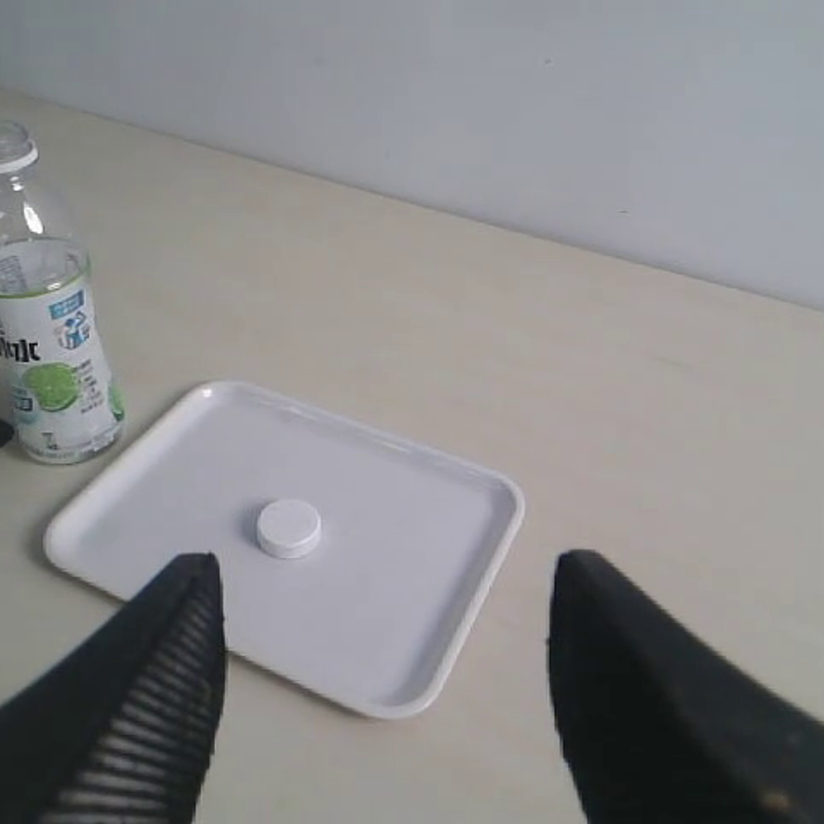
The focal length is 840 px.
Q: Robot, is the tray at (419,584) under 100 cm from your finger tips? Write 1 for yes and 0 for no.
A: 1
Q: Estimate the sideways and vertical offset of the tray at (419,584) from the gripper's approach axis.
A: right 2.6 cm; down 22.4 cm
